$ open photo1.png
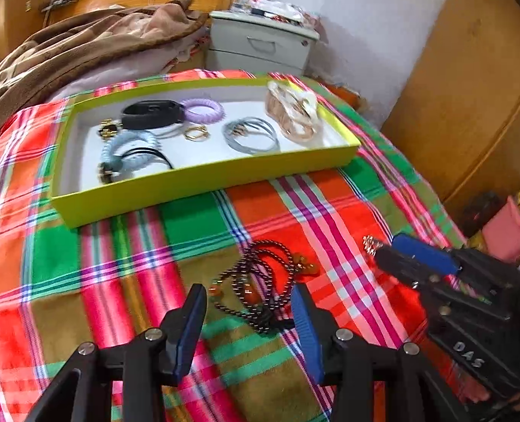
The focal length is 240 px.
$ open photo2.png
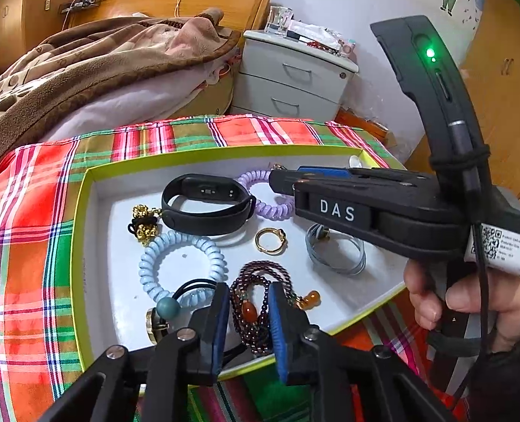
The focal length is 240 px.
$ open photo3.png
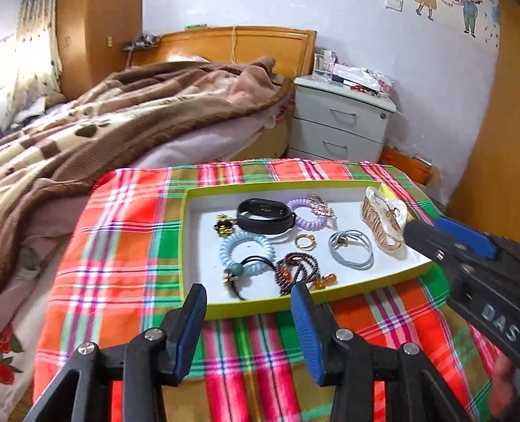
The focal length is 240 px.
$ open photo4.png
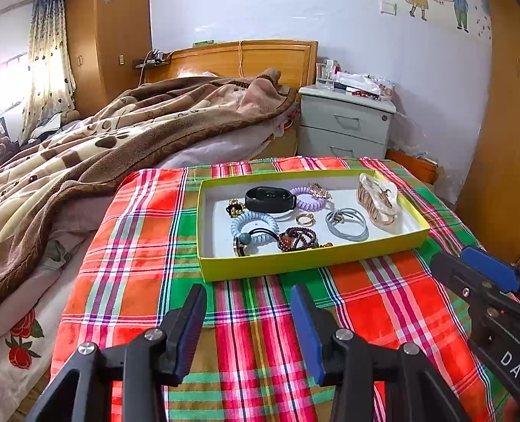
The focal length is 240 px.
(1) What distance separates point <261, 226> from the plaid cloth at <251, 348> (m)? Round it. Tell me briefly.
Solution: Estimated: 0.15 metres.
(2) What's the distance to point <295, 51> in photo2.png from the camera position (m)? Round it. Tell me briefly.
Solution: That's 0.65 metres.
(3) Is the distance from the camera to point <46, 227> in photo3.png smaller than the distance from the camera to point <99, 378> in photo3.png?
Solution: No.
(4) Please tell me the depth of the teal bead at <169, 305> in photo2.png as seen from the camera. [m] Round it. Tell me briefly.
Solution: That's 0.11 metres.
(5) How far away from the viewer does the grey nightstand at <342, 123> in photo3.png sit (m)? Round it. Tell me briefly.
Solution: Roughly 0.83 metres.
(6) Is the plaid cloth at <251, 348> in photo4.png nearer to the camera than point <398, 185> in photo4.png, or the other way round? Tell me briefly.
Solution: The plaid cloth at <251, 348> in photo4.png, it seems.
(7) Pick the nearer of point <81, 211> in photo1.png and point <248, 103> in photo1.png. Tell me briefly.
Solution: Point <81, 211> in photo1.png is the nearer one.
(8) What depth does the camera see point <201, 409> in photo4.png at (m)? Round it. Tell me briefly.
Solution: 0.12 metres from the camera.
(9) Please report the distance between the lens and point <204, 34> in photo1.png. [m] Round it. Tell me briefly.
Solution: Around 0.72 metres.
